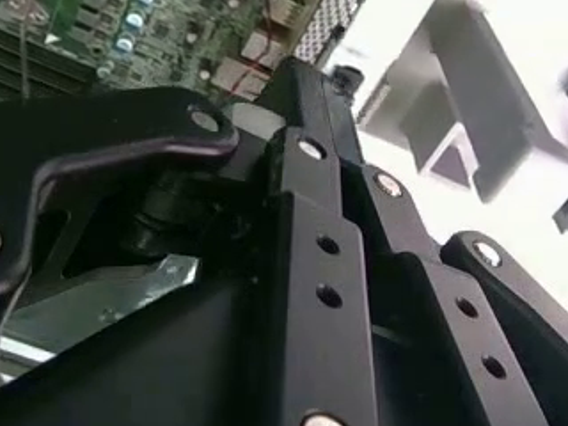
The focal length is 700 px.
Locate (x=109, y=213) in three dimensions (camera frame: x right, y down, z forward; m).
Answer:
(-0.026, 0.000, 0.104)

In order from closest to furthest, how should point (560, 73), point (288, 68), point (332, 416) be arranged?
point (332, 416) → point (288, 68) → point (560, 73)

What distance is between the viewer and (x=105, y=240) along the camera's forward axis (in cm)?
10.6

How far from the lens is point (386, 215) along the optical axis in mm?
116

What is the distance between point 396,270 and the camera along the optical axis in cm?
10.5

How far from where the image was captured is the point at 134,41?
1.152ft

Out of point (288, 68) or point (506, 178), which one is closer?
point (288, 68)

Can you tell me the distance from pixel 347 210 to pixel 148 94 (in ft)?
0.130

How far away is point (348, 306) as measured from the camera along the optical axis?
0.277 feet

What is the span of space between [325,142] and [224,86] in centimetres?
22.0

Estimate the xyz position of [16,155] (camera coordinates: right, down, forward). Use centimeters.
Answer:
(-3.2, -0.7, 8.3)

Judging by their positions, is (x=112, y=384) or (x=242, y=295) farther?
(x=242, y=295)

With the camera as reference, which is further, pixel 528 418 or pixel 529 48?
pixel 529 48

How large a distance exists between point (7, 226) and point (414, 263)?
0.183 feet

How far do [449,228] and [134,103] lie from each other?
370 millimetres

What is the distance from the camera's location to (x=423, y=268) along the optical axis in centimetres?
9.9

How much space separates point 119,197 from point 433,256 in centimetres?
4.9

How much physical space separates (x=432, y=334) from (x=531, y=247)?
0.397 metres

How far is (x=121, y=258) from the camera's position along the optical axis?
0.108 meters

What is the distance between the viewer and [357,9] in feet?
0.616

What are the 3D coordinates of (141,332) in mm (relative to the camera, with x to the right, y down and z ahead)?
(-15, 13, 77)

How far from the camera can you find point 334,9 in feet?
0.912

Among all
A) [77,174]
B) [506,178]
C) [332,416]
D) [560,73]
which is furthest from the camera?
[560,73]
